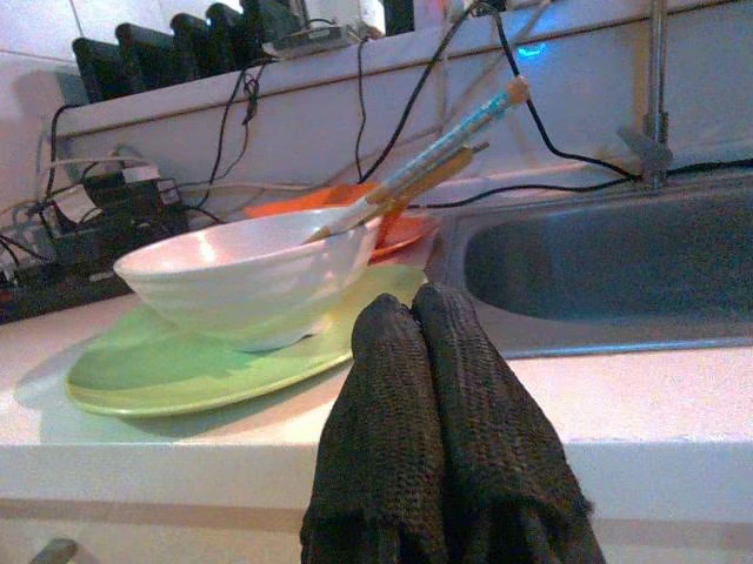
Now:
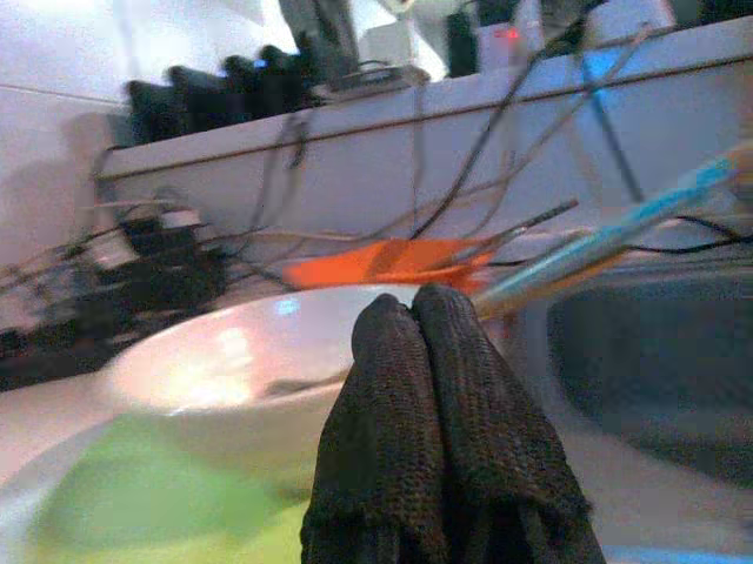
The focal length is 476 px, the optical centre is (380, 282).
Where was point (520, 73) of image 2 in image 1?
[448, 31]
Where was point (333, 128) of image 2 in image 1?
[282, 84]
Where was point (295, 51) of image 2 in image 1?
[241, 9]
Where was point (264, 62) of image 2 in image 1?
[211, 20]
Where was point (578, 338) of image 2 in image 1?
[499, 262]
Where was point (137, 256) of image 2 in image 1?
[100, 210]
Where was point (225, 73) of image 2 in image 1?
[173, 31]
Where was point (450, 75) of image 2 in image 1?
[386, 34]
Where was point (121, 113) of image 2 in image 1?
[71, 71]
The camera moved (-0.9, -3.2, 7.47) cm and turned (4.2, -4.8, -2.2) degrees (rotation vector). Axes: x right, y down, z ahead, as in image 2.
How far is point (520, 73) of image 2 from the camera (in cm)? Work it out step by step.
Same point in image 1: (448, 31)
Lens distortion: small
Without the rotation = (448, 31) rotated by (-4.2, 4.8, 2.2) degrees = (495, 74)
Disparity in x = 495 - 520 = -25 px
Pixels from centre = 495 - 380 = 115 px
Depth = (focal length * move right - pixels from centre * move ahead) / disparity = (476 * (-0.9) - 115 * 7.47) / (-25) = (-428.4 - 859.05) / (-25) = -1287.45 / (-25) = 51.5 cm
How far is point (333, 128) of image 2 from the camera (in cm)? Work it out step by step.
Same point in image 1: (282, 84)
Lens distortion: small
Without the rotation = (282, 84) rotated by (-4.2, 4.8, 2.2) degrees = (332, 123)
Disparity in y = 123 - 128 = -5 px, too small to triangulate
Depth ≈ 61.0 cm
